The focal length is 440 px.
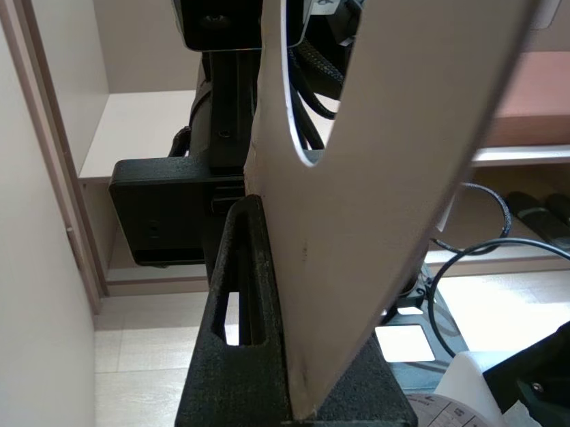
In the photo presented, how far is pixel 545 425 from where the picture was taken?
0.822 ft

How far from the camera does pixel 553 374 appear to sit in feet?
0.89

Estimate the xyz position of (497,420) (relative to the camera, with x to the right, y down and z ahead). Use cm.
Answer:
(12.2, 12.1, 27.1)

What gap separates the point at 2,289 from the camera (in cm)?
62.5

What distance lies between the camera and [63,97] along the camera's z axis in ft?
3.09

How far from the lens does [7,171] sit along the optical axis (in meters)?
0.70

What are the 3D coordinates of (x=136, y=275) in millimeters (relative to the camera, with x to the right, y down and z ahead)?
(-415, 174, 1204)

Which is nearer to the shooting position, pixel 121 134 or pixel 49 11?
pixel 49 11

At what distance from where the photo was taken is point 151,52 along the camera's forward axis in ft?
4.46

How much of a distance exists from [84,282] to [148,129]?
461mm

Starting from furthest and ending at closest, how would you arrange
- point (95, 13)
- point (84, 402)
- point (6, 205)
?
point (95, 13) > point (84, 402) > point (6, 205)

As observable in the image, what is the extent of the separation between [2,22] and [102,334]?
780 mm

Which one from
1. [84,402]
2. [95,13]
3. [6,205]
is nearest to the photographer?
[6,205]

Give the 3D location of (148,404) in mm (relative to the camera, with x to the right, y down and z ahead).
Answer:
(-323, 458, 1018)

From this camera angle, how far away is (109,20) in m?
1.28

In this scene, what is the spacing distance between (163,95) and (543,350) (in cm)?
134.8

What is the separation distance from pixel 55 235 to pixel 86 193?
170mm

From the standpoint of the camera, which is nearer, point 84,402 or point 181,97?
point 84,402

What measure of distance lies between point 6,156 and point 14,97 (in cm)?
13.4

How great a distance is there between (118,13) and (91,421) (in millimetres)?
1105

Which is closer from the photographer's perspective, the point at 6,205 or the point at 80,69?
the point at 6,205

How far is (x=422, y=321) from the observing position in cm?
63.1

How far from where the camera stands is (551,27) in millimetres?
1496
